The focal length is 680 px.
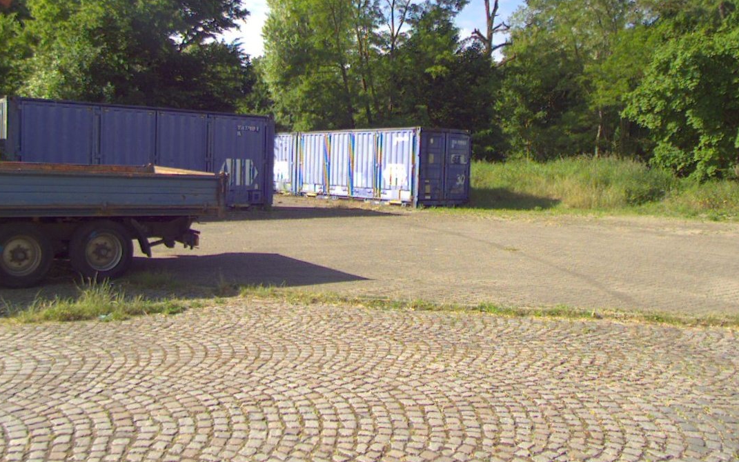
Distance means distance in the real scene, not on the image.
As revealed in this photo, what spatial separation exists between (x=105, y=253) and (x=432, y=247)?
568cm

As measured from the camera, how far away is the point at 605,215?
18.8 meters

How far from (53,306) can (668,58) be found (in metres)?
28.8

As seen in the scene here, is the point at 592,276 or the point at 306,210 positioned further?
the point at 306,210

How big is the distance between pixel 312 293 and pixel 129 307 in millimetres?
2089

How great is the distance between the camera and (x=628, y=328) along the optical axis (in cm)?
663

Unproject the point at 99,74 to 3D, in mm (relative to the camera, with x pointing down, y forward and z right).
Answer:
(-6606, 28541, -11834)

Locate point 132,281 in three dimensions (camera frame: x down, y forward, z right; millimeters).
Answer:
(590, 7970, -2848)

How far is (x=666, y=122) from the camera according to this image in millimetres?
31122

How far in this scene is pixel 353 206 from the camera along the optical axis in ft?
63.4

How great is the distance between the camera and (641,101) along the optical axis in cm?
3190

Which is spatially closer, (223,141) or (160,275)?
(160,275)

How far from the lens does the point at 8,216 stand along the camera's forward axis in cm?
826

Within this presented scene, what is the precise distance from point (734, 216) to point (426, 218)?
905 centimetres

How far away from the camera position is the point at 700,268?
11055 millimetres

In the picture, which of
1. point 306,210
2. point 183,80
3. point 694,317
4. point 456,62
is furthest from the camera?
point 456,62

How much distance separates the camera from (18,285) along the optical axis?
7.49 meters

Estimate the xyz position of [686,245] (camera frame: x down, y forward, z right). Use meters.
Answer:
(0.24, 13.40, 5.89)

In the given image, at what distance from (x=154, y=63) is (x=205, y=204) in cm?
2804

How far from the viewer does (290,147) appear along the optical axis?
28.2 meters

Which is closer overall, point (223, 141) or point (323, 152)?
point (223, 141)

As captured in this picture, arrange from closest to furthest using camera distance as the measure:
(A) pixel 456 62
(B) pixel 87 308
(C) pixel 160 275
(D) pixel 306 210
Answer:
1. (B) pixel 87 308
2. (C) pixel 160 275
3. (D) pixel 306 210
4. (A) pixel 456 62

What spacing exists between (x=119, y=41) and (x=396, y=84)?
17779mm
